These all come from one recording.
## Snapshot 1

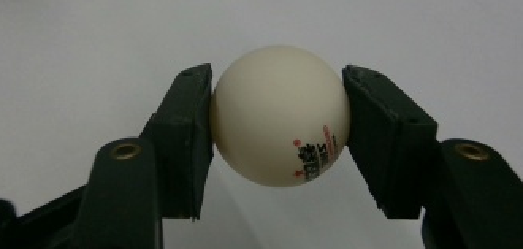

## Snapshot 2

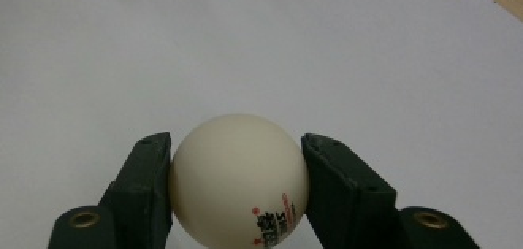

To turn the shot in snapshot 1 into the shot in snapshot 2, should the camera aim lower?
No.
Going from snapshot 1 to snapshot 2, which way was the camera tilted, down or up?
Up.
